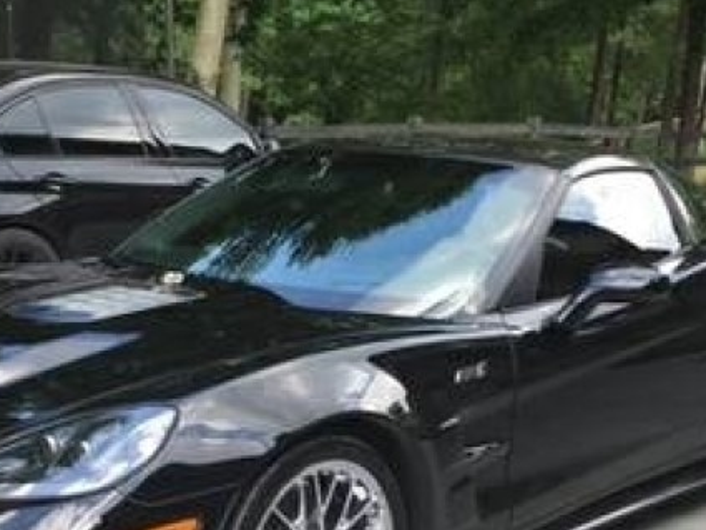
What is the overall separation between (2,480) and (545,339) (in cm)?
178

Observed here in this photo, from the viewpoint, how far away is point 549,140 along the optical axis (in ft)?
17.8

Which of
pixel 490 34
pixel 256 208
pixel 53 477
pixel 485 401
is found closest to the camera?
pixel 53 477

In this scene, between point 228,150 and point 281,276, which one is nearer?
point 281,276

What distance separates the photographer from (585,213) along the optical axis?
16.1ft

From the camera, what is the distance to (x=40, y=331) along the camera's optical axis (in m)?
4.01

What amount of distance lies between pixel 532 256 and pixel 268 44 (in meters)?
33.3

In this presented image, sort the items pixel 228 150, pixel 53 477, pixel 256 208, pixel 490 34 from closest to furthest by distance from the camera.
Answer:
1. pixel 53 477
2. pixel 256 208
3. pixel 228 150
4. pixel 490 34

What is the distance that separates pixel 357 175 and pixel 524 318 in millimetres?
859

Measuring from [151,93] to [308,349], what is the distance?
446 cm

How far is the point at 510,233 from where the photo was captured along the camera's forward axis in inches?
182

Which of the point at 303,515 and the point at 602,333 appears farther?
the point at 602,333

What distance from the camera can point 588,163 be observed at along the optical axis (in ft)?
16.7

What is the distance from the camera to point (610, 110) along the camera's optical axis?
4231cm

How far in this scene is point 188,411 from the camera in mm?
3480

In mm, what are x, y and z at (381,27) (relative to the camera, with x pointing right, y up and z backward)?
(671, 5681, -38211)

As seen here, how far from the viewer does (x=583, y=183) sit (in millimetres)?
4962

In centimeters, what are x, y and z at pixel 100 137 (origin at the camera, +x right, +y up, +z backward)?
(-124, 62, -771)

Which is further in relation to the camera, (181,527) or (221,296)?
(221,296)

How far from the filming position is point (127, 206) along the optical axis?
25.1ft

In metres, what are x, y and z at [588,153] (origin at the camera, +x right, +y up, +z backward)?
(0.77, 0.36, -5.19)

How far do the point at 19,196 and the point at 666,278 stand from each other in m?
3.41

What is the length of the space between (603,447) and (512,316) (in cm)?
60
